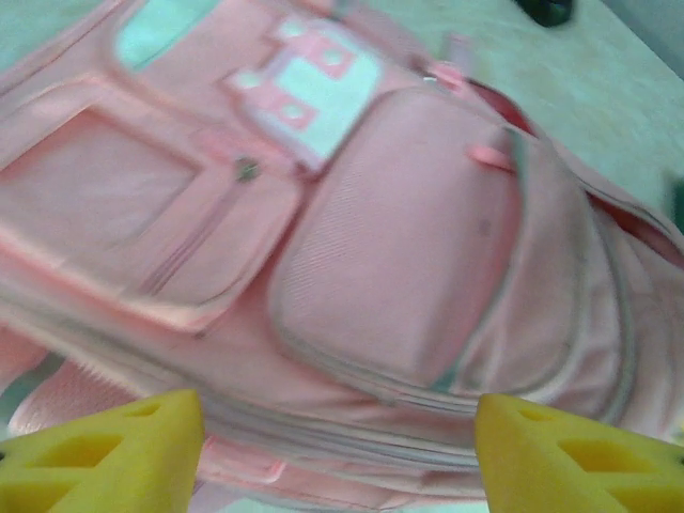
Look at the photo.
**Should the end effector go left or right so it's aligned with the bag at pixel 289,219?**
left

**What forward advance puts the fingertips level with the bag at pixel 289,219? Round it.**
6 inches

